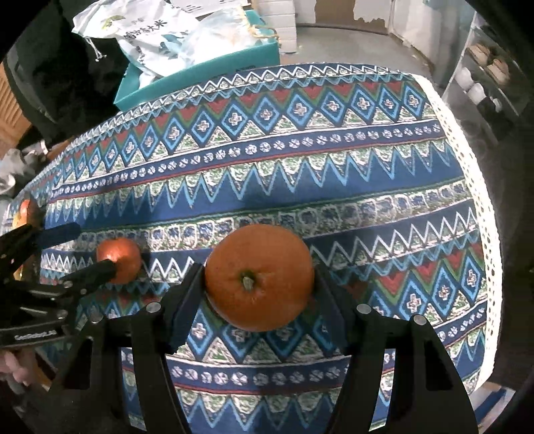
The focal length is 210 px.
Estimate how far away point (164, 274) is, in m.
0.172
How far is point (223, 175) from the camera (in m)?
0.194
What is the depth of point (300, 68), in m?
0.195
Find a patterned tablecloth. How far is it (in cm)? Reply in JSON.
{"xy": [300, 160], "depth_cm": 18.4}
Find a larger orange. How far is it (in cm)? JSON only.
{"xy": [260, 277], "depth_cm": 9.4}
